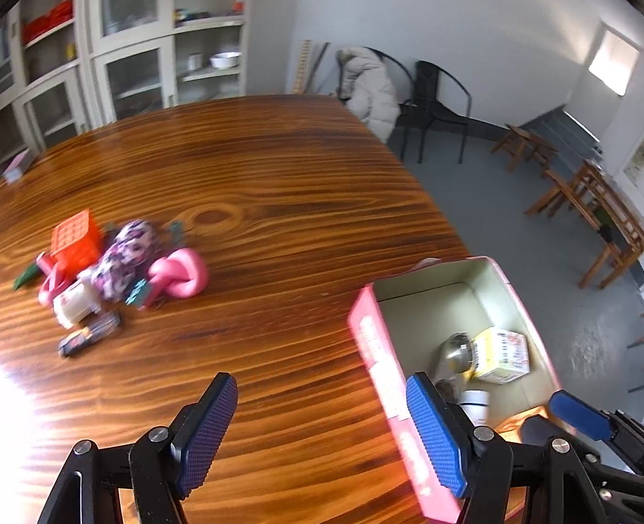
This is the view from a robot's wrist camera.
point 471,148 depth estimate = 2.49 m
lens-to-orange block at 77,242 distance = 0.23 m
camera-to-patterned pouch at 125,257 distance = 0.24 m
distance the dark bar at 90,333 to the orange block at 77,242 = 0.10 m
